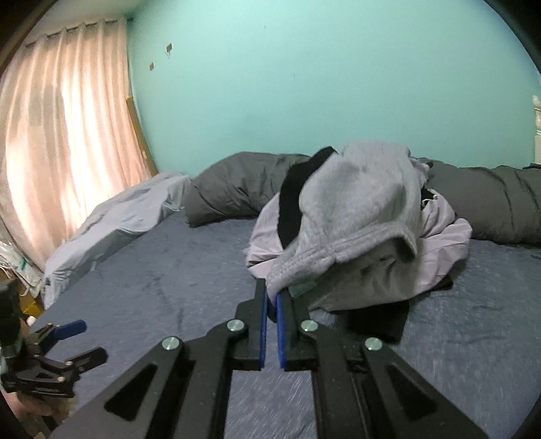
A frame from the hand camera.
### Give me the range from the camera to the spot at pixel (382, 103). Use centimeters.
Approx. 61.9 centimeters.

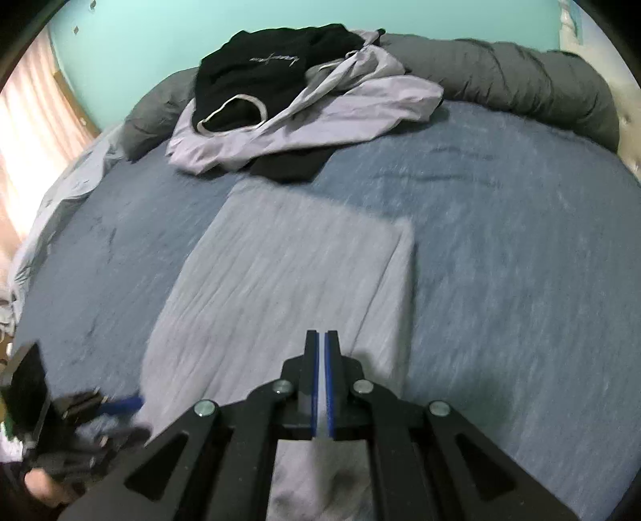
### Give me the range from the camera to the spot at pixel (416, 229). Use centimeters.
Approx. 25.0 centimeters.

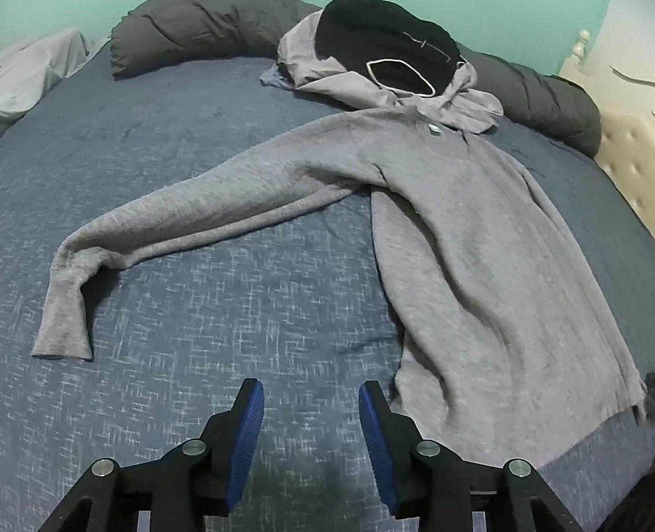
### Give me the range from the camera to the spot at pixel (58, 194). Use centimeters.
Approx. 31.8 centimeters.

